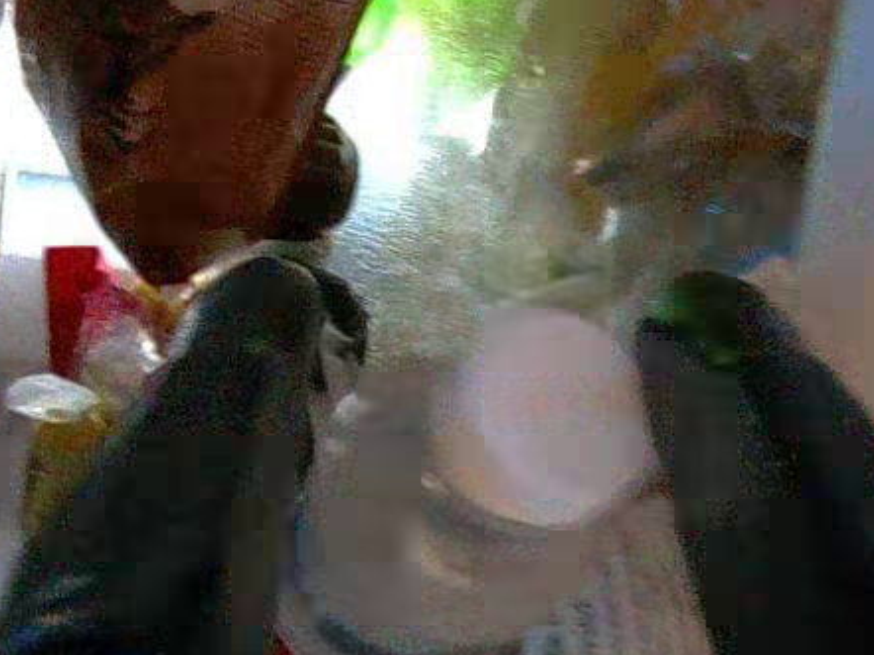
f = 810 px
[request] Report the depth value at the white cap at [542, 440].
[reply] 9.5 centimeters
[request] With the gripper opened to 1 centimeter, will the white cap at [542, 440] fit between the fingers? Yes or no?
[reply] no
